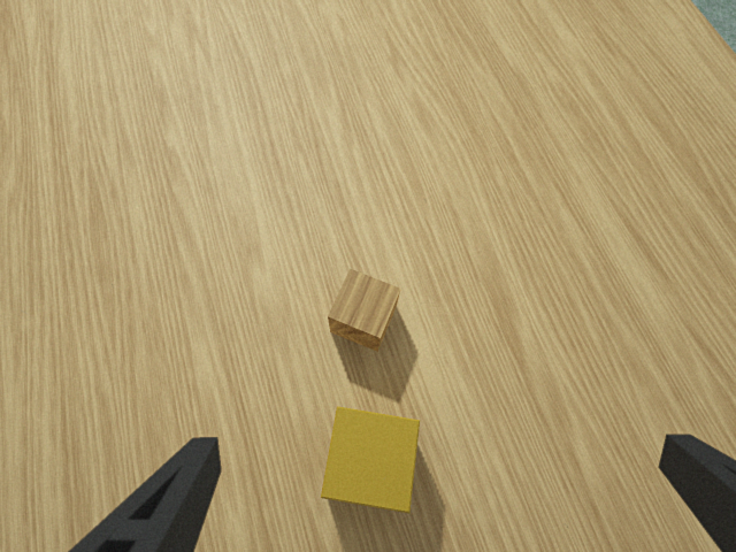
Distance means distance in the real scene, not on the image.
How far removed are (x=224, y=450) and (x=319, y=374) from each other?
0.182ft

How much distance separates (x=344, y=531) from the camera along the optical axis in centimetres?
20.8

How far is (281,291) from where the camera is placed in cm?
25.0

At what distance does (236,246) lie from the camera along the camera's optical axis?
26.0 centimetres

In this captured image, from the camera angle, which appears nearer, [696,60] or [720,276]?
[720,276]

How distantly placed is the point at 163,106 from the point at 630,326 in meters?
0.304

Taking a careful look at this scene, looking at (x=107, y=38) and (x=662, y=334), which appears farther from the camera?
(x=107, y=38)

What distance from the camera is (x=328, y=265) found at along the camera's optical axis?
257mm

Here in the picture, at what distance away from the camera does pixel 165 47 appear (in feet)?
1.035

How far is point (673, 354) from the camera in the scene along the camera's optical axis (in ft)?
0.796

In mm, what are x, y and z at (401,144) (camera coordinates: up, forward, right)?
(82, 290, 21)

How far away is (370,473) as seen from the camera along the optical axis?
7.28 inches

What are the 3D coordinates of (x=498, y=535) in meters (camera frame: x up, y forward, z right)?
(-0.116, 0.209, 0.058)

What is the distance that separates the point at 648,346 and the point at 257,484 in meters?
0.207

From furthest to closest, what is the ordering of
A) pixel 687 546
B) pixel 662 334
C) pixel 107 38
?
pixel 107 38
pixel 662 334
pixel 687 546

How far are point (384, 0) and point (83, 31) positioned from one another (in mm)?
210

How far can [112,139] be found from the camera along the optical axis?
0.285 m

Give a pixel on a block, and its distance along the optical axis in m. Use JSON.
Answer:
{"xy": [372, 460], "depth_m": 0.187}
